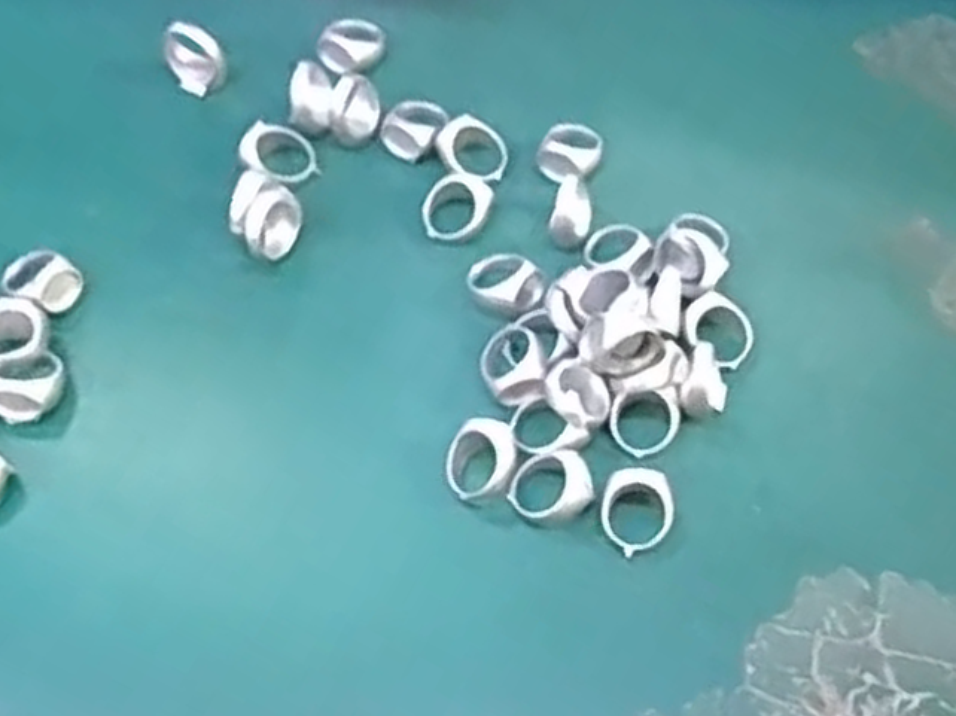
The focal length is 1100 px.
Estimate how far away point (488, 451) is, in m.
0.371
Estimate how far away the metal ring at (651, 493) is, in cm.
37.1
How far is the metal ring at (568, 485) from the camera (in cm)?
37.3
